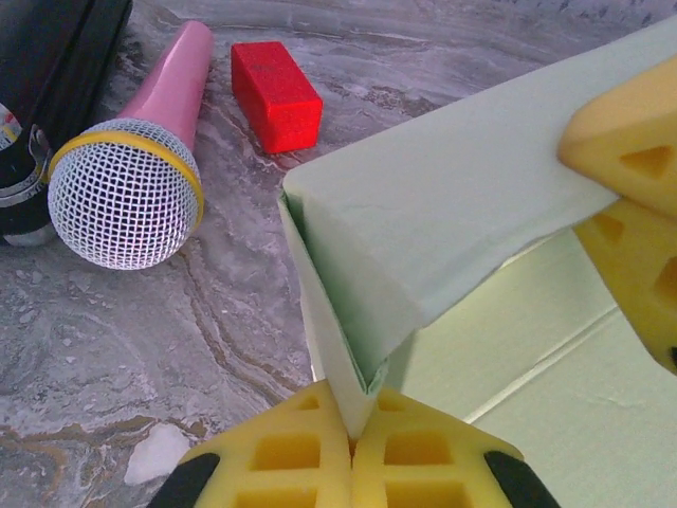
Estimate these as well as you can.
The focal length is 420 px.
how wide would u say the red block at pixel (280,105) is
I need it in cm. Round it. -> 4 cm.
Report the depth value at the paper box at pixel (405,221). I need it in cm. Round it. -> 6 cm.
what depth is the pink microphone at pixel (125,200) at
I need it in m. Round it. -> 0.14 m.
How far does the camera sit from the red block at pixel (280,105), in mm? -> 201 mm.
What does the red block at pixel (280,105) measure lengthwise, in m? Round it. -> 0.07 m.
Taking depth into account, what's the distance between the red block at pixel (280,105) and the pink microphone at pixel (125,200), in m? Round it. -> 0.09 m.
